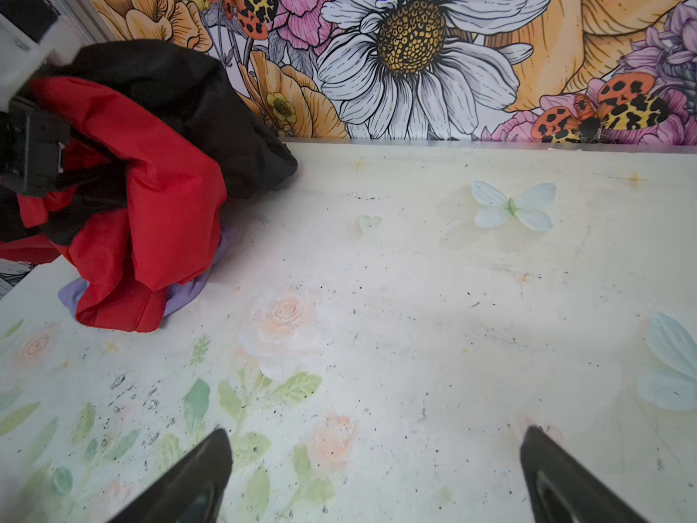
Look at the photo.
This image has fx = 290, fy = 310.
> which way sideways does the lavender cloth @ (181, 293) need to go in the picture to line up with the gripper?
Right.
> Is the red cloth @ (143, 247) more than 0.71 m distant from the gripper fingertips along a straight line? Yes or no?
No.
